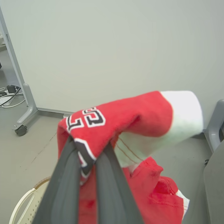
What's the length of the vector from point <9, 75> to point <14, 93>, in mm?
634

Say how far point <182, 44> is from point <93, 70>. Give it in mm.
360

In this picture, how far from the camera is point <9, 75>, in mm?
1623

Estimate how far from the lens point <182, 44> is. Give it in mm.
569

